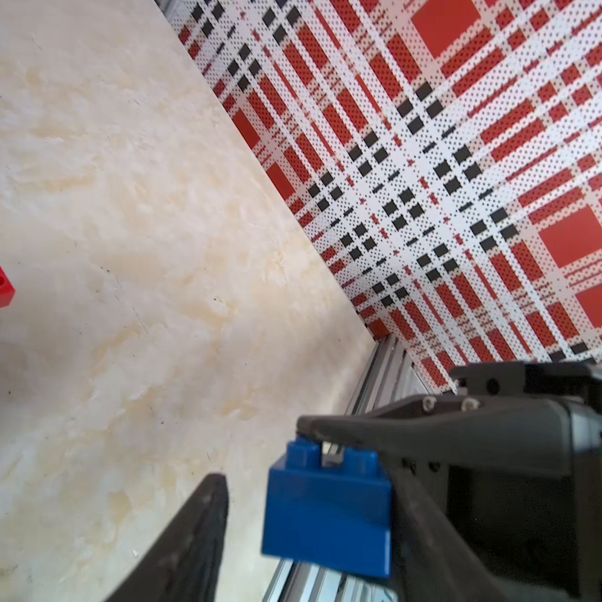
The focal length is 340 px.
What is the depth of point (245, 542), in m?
0.28
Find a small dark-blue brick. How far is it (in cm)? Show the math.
Pixel: (326, 513)
Opposite edges: (267, 495), (389, 518)
Size in the image = √((389 - 267)² + (518 - 495)²) = 124 px
True size ≈ 3.2 cm
Distance = focal length × true size / size in the image = 340 × 3.2 / 124 = 8.8 cm
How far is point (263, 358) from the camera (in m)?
0.40
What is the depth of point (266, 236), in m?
0.51
